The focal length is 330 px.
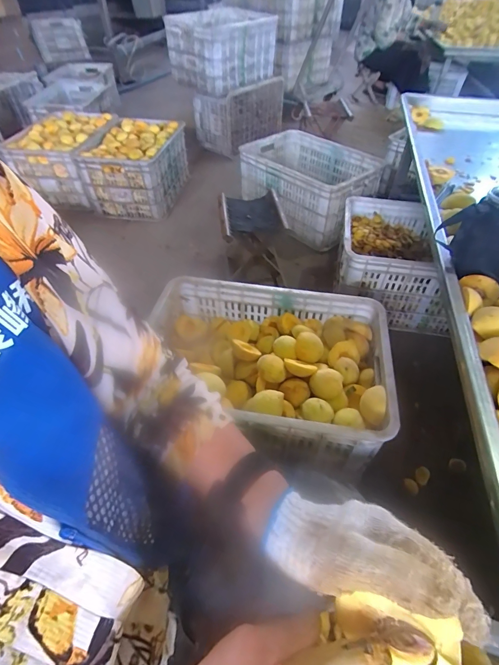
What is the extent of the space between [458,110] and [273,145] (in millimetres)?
762

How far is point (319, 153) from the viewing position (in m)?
1.44

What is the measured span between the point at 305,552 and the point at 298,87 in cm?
254.4

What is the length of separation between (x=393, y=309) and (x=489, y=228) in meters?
0.51

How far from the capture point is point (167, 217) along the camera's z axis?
1.53m

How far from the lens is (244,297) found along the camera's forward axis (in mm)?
848

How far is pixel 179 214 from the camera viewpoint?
1.56 m

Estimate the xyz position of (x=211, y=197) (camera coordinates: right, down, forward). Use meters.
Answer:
(-0.189, -0.672, 1.643)

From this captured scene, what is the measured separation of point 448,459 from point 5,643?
898 millimetres

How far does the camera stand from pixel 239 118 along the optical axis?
174.3cm

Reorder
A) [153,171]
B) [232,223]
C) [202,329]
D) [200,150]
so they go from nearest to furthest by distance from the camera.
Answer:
[202,329], [232,223], [153,171], [200,150]

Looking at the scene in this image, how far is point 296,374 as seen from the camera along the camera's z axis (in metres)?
0.71

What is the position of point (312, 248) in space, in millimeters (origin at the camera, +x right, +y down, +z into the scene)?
(266, -353, 1380)

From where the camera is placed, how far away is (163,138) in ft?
4.89

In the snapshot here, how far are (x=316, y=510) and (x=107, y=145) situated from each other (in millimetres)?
1679

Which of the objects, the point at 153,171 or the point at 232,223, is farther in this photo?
the point at 153,171

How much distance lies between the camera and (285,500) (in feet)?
0.84

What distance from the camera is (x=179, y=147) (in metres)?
1.53

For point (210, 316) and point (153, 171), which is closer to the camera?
point (210, 316)

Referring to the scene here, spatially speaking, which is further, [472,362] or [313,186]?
[313,186]

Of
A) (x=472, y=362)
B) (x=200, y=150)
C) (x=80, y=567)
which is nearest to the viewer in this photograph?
(x=80, y=567)

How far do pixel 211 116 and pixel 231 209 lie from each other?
100.8 centimetres

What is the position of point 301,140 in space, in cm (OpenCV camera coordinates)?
(24.1, -88.7, 151.3)
